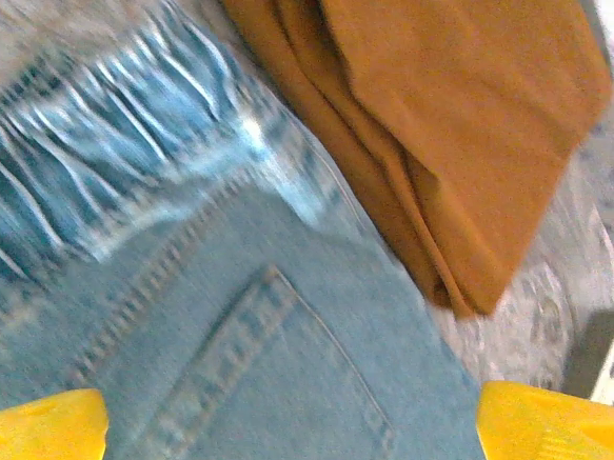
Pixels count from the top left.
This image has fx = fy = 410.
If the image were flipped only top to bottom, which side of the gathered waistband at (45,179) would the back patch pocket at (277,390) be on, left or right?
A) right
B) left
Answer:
A
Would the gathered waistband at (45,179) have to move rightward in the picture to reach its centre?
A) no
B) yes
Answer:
B
